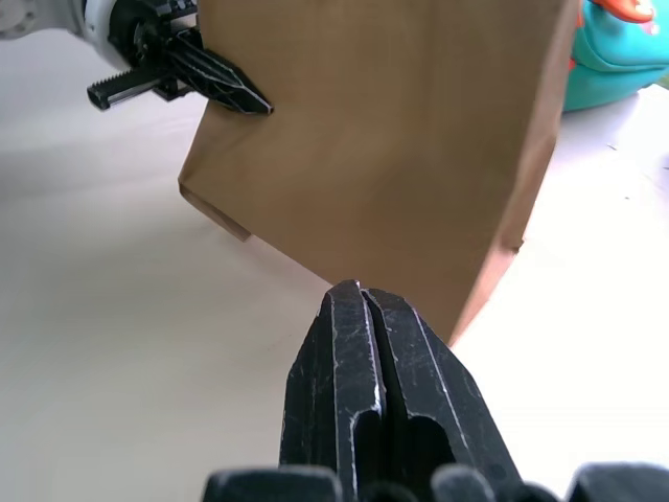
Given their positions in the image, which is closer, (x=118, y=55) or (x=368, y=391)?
(x=368, y=391)

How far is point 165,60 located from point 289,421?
0.243m

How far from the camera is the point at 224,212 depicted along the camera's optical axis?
25.4cm

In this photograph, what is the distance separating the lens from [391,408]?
61 millimetres

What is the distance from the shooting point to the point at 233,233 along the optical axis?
0.910ft

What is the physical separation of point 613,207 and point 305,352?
0.343m

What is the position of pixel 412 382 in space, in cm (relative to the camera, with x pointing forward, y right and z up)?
(6.2, 1.2, -2.0)

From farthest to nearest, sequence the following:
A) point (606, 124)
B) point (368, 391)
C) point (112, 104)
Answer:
point (606, 124), point (112, 104), point (368, 391)

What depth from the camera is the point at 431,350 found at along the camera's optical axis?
0.069m

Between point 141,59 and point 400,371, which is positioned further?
point 141,59

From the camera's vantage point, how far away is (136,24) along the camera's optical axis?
0.240 meters

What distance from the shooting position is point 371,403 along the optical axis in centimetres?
5.8

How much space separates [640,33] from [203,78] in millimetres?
393

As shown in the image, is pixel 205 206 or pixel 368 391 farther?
pixel 205 206

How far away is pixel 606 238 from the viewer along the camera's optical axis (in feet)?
0.982

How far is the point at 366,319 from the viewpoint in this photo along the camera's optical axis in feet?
0.242

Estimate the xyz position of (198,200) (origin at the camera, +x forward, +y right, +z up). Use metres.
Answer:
(0.267, -0.085, 0.033)

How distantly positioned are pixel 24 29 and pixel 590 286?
395mm

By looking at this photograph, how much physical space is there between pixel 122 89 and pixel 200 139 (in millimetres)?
50

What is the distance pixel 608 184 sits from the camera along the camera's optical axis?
34.1 centimetres

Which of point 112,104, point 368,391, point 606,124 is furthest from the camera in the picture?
point 606,124

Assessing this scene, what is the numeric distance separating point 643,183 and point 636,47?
0.446 feet

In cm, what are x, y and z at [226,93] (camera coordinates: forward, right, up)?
(22.7, -5.7, 8.7)
